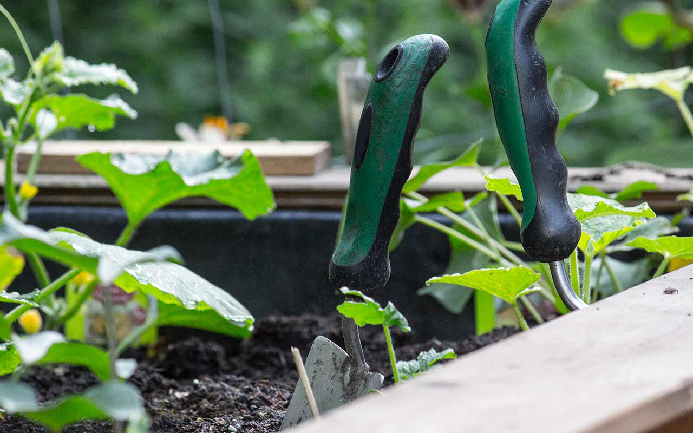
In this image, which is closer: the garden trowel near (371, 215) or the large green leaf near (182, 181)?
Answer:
In the depth comparison of the garden trowel near (371, 215) and the large green leaf near (182, 181), the closer one is the garden trowel.
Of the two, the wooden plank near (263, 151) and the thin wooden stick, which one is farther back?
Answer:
Checking the wooden plank near (263, 151) against the thin wooden stick, the farther from the camera turns out to be the wooden plank.
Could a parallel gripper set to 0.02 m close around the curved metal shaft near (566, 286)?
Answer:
Yes.
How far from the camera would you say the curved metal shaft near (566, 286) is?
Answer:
The camera sees the curved metal shaft near (566, 286) at a depth of 0.605 m.
